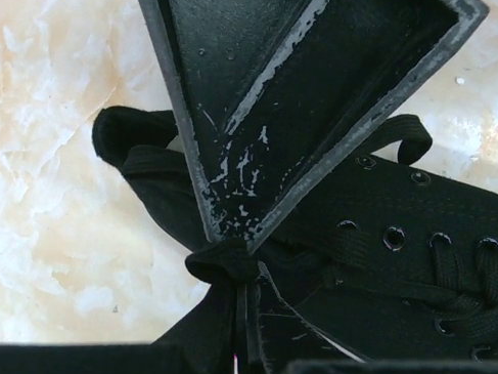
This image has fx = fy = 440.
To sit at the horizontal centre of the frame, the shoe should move left.
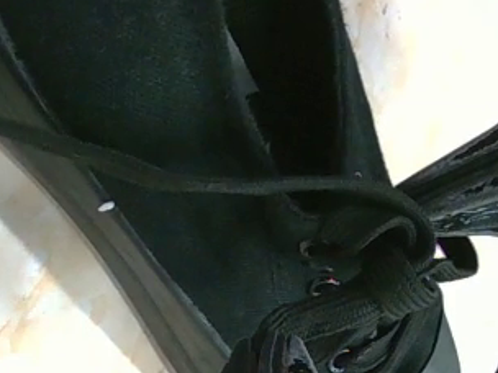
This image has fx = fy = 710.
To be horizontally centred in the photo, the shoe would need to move right.
